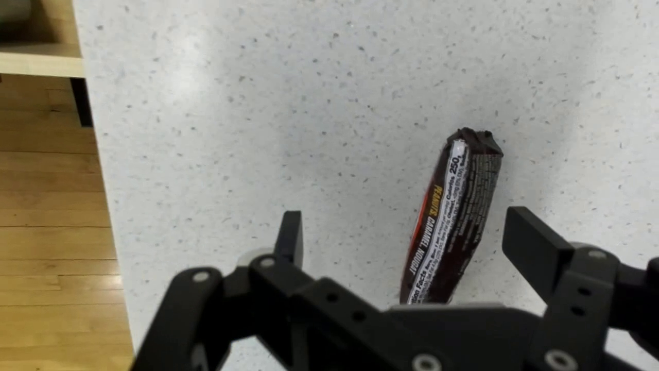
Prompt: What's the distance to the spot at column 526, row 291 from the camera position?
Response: Close to 10.5 inches.

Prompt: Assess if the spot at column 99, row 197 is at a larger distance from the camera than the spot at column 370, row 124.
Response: yes

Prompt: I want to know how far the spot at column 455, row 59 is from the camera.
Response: Maybe 7.8 inches.

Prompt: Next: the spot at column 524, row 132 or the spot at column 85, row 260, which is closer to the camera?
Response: Looks like the spot at column 524, row 132.

